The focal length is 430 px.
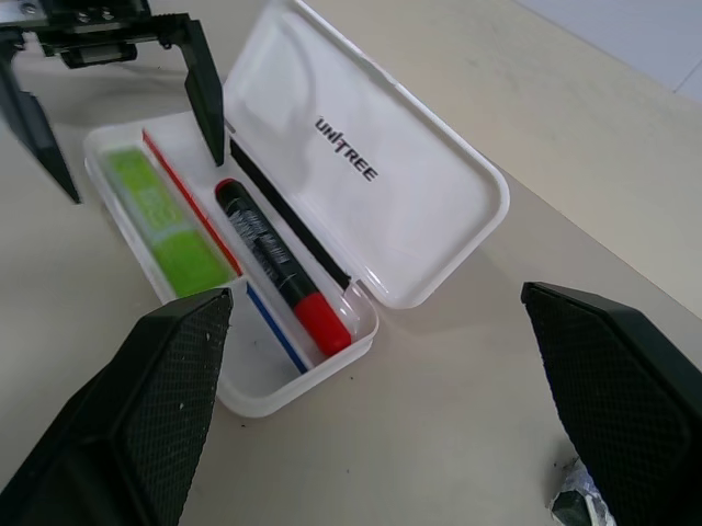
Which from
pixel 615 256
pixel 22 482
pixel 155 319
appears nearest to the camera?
pixel 22 482

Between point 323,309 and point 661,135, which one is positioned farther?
point 661,135

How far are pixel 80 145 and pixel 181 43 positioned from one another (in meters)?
0.09

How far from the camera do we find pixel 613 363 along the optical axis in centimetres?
6.9

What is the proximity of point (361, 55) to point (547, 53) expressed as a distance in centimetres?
39.2

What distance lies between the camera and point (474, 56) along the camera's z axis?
474 millimetres

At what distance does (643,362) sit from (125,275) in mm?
221

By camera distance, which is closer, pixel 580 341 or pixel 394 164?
pixel 580 341

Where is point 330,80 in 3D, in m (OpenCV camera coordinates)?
(-0.008, -0.104, 0.246)

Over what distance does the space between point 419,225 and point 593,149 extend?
30.7cm

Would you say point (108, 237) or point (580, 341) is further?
point (108, 237)

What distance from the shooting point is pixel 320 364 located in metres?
0.20

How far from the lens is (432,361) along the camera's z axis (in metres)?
0.24

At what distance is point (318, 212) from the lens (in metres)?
0.26

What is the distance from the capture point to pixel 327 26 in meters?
0.24

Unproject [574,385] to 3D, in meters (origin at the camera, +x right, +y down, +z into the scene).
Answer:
(0.043, 0.023, 0.081)

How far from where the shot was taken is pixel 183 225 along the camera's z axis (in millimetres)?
234

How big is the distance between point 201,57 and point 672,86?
0.56m

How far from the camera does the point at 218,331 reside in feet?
0.31

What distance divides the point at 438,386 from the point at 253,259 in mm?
121

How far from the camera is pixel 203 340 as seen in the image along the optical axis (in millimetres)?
85

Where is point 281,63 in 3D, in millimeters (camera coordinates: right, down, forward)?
(-39, -122, 262)

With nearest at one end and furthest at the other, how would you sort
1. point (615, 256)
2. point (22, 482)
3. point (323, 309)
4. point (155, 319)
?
point (22, 482) < point (155, 319) < point (323, 309) < point (615, 256)
